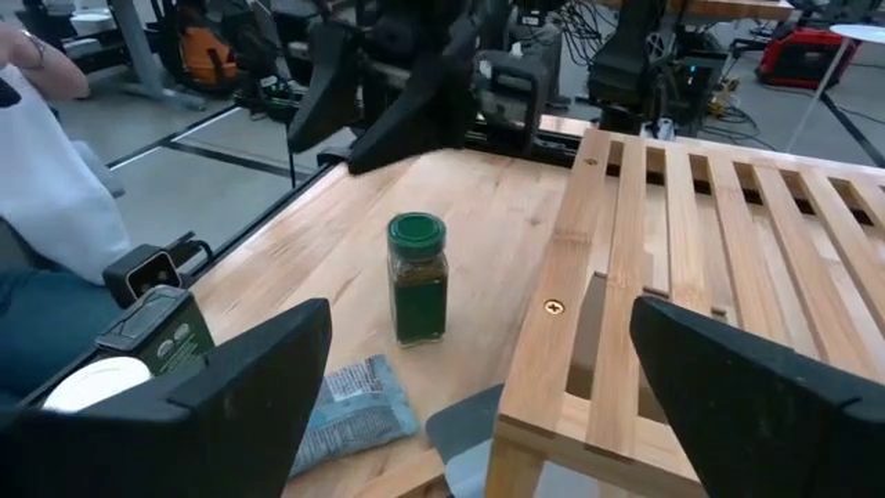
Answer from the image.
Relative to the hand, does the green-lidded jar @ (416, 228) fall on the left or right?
Left
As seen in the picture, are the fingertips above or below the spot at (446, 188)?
Below
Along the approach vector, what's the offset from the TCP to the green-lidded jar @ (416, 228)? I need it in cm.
22.0 centimetres
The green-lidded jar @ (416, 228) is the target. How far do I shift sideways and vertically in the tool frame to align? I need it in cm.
Left by 2.8 centimetres; down by 4.7 centimetres
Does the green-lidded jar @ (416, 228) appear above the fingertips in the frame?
Yes
